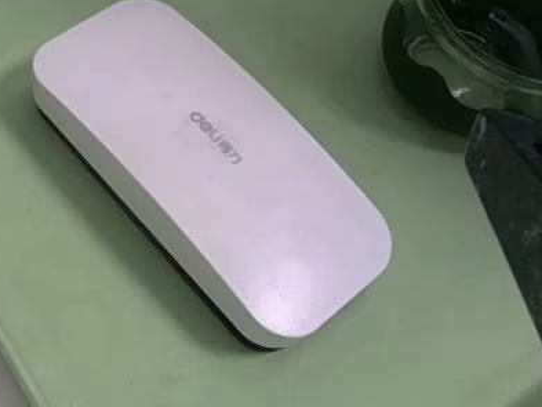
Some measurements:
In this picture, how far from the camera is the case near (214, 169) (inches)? 11.1
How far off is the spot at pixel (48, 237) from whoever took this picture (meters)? 0.288
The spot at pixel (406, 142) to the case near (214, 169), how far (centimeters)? 9.8
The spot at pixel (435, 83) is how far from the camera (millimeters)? 333
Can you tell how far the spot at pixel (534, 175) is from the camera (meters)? 0.116
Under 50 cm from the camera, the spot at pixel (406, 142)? yep
